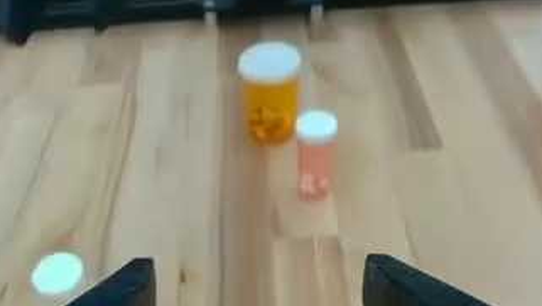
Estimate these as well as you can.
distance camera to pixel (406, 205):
388 millimeters
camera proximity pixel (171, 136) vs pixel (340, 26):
pixel (171, 136)
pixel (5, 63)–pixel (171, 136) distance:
218 millimeters
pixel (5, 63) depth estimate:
530 millimeters
